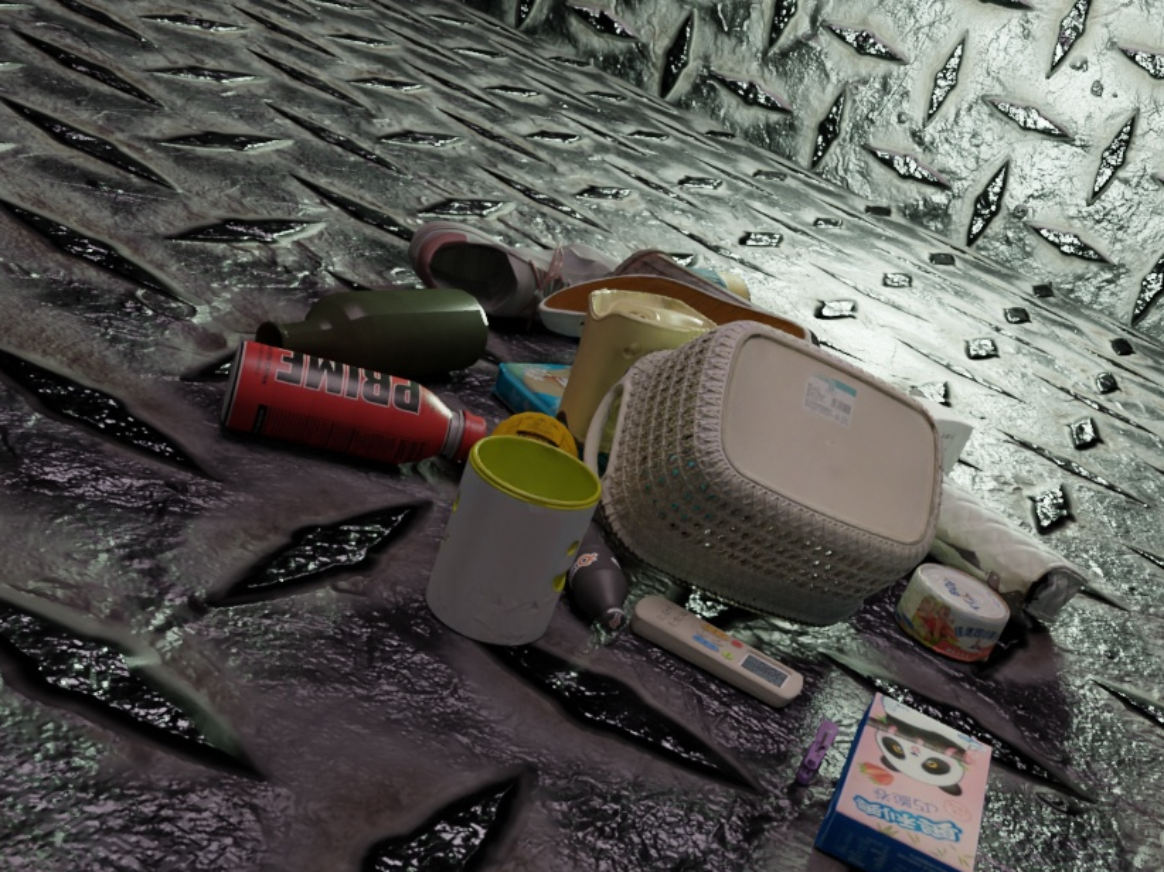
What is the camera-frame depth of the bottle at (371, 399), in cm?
92.9
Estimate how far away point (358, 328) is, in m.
1.013
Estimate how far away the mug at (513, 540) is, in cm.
80.7
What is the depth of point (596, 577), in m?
0.864
